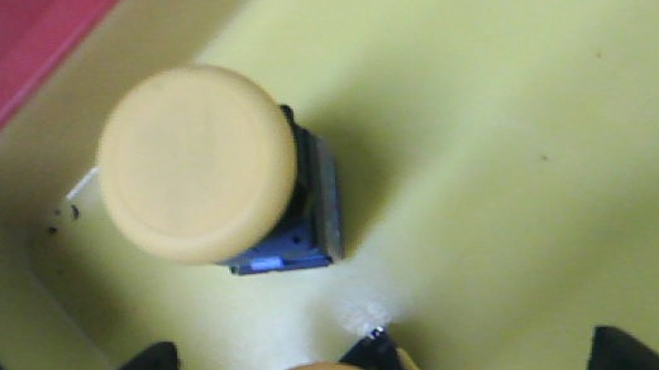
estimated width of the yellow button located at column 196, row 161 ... 0.037 m
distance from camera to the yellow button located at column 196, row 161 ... 0.114 m
